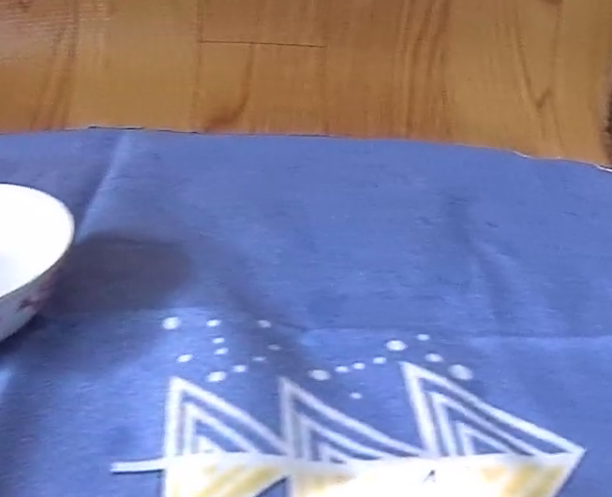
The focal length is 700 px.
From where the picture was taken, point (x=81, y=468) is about 18.6 centimeters away.
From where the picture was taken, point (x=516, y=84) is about 50.7 centimeters away.
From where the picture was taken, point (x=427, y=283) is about 29.3 centimeters away.
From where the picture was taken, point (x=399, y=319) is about 26.8 centimeters away.
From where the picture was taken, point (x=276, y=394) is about 21.9 centimeters away.
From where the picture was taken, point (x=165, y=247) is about 29.6 centimeters away.
